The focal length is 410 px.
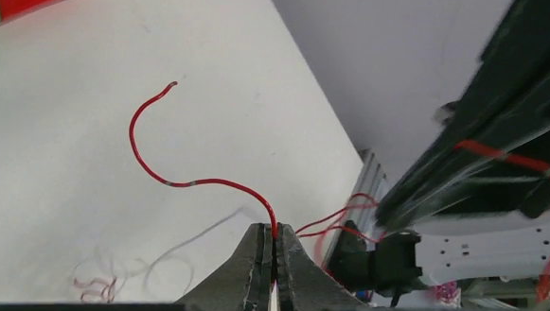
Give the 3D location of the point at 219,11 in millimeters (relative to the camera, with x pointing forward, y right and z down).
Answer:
(578, -77, -197)

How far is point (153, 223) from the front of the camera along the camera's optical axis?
0.413m

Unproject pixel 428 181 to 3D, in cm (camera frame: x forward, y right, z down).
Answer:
(16.9, 6.4, 1.1)

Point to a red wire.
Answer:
(194, 182)

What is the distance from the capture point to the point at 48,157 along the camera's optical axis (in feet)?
1.150

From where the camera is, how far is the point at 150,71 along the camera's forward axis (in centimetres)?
45.9

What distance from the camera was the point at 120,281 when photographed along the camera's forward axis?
0.369 meters

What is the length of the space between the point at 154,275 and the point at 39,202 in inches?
4.98

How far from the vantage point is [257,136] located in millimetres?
575

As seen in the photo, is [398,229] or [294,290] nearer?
[294,290]

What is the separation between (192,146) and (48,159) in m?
0.163

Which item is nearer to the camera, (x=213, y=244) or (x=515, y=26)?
(x=515, y=26)

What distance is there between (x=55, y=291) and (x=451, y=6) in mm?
654

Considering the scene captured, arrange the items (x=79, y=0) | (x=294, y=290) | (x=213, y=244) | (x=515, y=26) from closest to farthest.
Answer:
(x=294, y=290)
(x=515, y=26)
(x=79, y=0)
(x=213, y=244)

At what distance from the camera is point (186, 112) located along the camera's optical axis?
1.593 ft

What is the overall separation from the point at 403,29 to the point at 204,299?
703 mm

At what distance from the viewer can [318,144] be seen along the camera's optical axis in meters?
0.699

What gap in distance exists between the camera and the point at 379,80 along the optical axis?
2.510 ft
